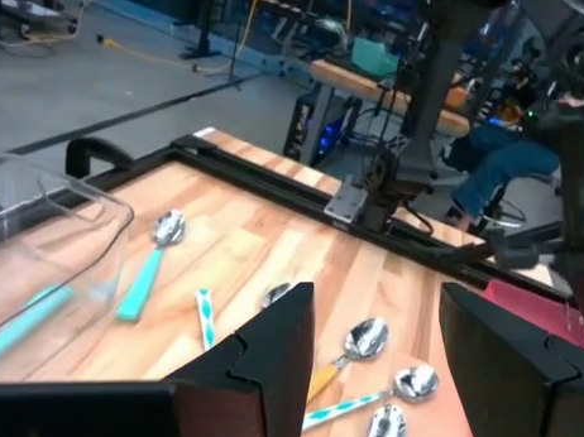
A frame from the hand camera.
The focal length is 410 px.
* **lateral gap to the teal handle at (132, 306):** 22.2 cm left.
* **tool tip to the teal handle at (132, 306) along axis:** 26.4 cm.
